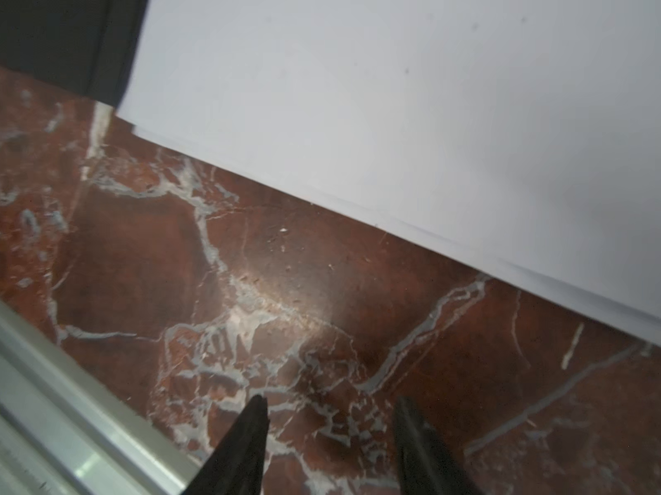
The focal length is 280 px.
Camera-to-spot at (x=269, y=373) range? Approximately 11.5 cm.
How far from the camera would you say the spot at (x=103, y=436) is? Somewhere near 13.6 cm.
Who's farther from the camera here, the spot at (x=559, y=365) or the spot at (x=166, y=466)? Looks like the spot at (x=166, y=466).
Along the viewing direction, how far away is the spot at (x=656, y=311)? Depth: 8.4 cm.
